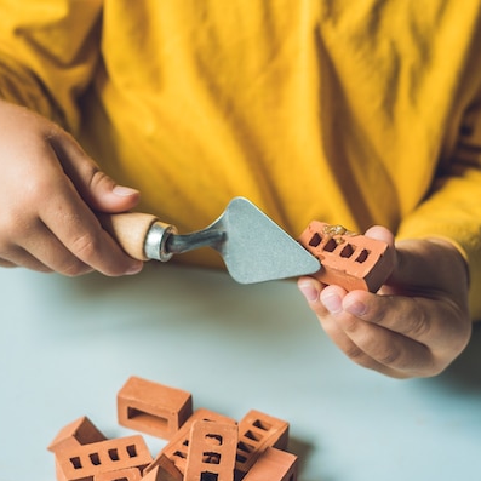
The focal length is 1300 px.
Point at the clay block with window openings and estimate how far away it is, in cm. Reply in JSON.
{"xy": [347, 257], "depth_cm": 49.3}
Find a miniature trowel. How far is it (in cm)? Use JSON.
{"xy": [225, 236], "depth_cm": 51.2}
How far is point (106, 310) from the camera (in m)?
0.592
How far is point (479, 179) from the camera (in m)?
0.653
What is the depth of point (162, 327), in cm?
58.2
